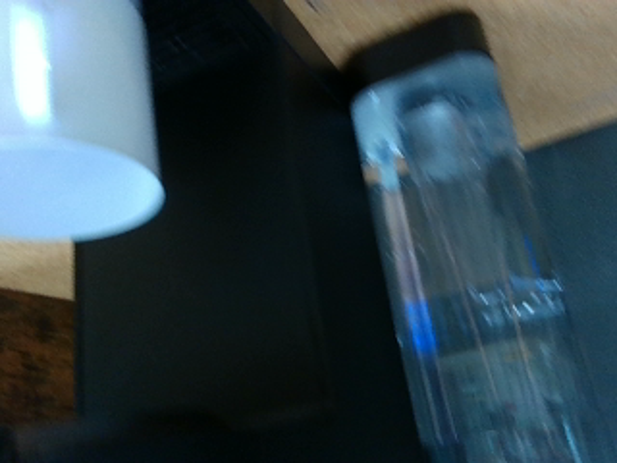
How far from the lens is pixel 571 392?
0.25 metres

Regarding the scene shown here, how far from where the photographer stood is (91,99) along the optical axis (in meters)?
0.17

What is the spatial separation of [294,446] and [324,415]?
26 mm

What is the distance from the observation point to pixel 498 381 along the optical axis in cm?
25.6

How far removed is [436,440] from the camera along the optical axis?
0.26 m

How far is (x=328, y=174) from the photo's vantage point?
0.26 meters

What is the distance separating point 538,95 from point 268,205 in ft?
0.82

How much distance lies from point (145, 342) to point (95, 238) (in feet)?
0.20

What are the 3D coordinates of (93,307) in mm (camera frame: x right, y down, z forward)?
(-98, 34, 258)

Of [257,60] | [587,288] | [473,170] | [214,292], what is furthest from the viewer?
[587,288]

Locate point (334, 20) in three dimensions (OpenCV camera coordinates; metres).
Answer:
(0.008, -0.105, 0.296)

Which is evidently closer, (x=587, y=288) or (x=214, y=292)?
(x=214, y=292)

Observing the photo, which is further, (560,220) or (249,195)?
(560,220)

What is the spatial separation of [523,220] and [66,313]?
1.695ft

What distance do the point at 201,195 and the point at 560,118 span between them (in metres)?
0.30

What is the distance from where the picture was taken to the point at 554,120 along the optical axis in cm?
43.9

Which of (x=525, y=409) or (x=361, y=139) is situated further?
(x=361, y=139)

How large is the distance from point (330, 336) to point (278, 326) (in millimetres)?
20

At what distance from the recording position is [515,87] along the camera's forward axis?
38.6 cm

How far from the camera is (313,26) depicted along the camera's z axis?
0.975 feet

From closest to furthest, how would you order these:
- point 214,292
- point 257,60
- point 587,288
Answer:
point 214,292 < point 257,60 < point 587,288

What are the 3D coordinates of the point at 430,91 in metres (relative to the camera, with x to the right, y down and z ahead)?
(0.058, -0.071, 0.303)

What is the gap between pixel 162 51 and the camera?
0.25m
